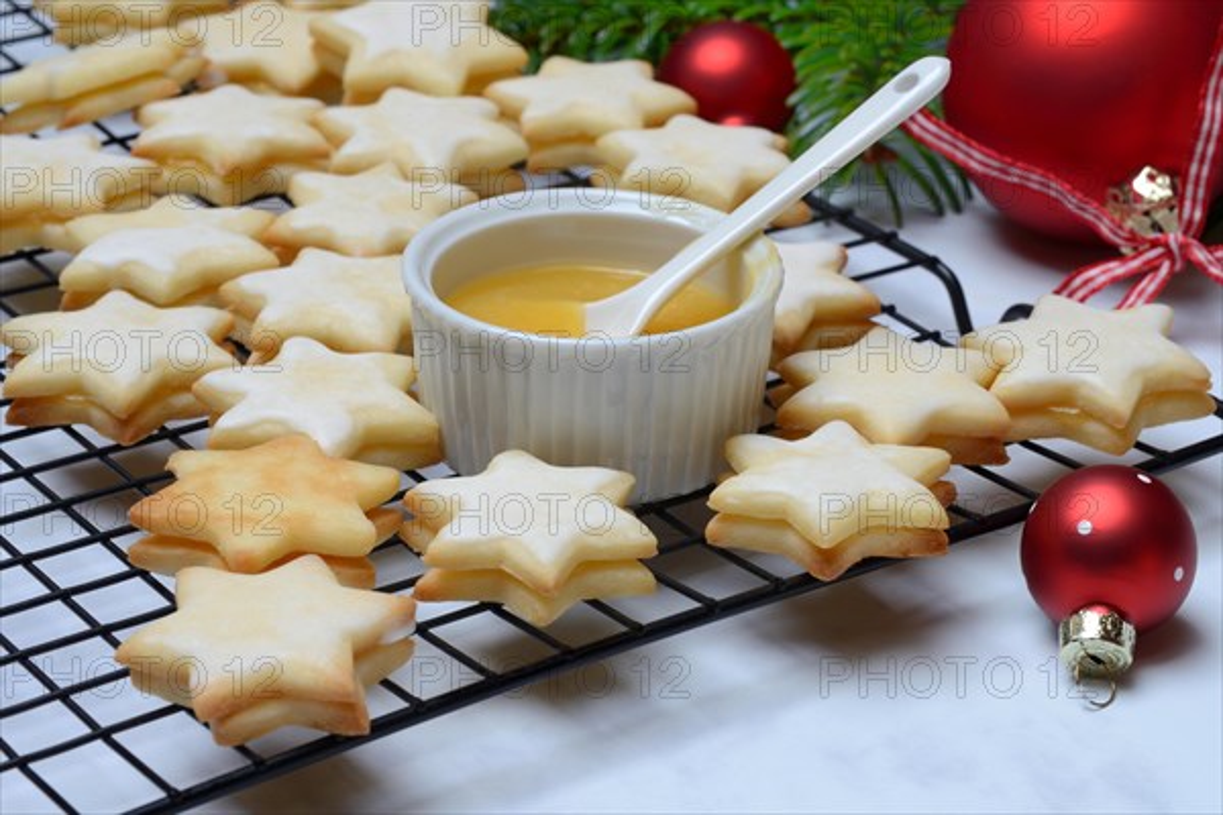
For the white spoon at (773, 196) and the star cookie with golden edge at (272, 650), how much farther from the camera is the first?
7.6 cm
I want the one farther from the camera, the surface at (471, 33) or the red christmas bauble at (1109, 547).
the surface at (471, 33)
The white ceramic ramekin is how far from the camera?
53.5 cm
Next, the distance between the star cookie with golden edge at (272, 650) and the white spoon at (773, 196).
13.7 cm
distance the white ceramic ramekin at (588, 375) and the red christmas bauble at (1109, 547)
9.5 cm
